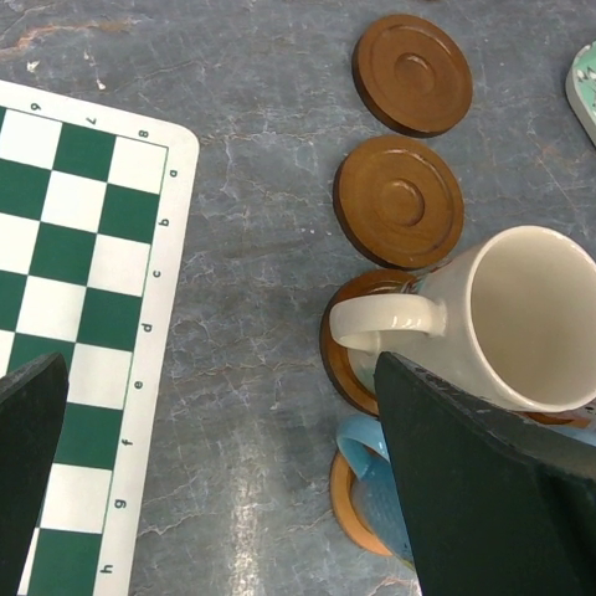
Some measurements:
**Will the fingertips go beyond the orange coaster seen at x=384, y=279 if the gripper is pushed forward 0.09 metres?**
No

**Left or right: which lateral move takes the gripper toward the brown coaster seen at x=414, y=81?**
right

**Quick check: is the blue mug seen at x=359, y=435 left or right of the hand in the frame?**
right

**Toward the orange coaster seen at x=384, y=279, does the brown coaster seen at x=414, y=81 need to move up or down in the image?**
down

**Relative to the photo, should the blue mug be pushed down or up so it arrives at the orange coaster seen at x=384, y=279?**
up

